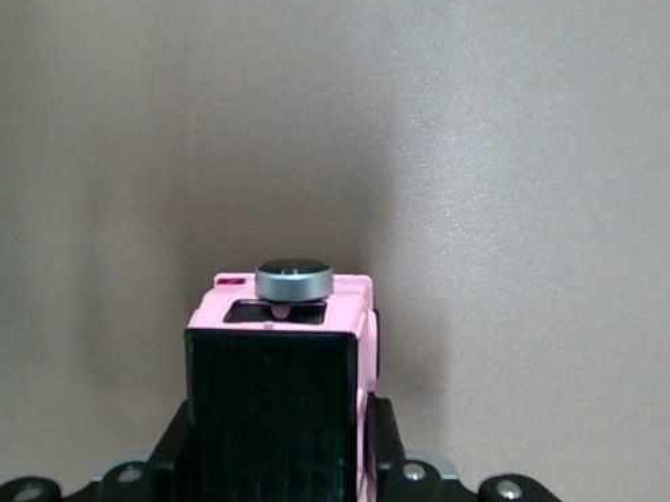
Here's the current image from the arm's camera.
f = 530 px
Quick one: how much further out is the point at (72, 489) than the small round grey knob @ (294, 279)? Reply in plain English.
That's about 52 millimetres.
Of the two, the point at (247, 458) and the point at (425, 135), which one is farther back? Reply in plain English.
The point at (425, 135) is deeper.
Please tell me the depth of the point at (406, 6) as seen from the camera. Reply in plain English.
Roughly 152 millimetres.
